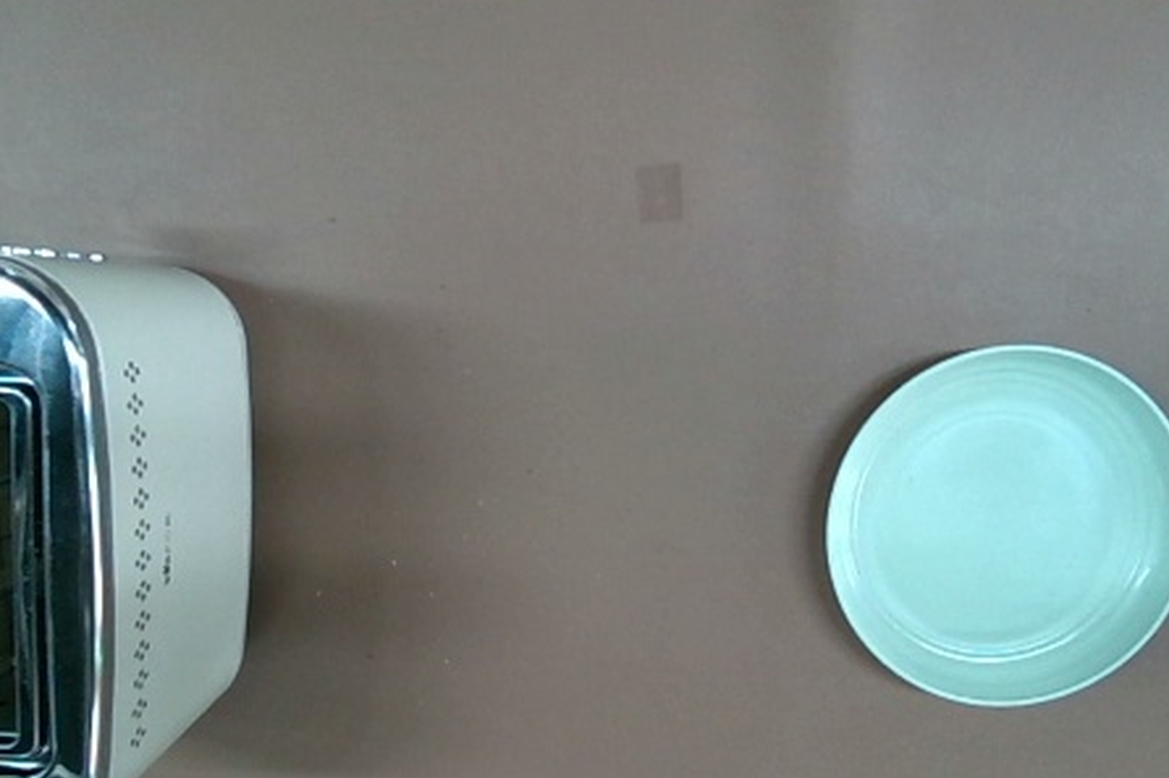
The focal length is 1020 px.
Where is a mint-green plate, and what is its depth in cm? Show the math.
Location: (1015, 509)
Edges: (881, 656), (1144, 393)
Span in the image = sqrt((1144 - 881)**2 + (656 - 393)**2) = 372 px
True span ~ 19.8 cm
Distance from the camera = focal length * true span / span in the image = 1020 * 19.8 / 372 = 54.3 cm
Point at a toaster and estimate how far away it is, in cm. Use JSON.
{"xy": [53, 391], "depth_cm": 37.9}
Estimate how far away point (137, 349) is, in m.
0.420
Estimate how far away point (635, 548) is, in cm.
57.2
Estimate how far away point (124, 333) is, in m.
0.412
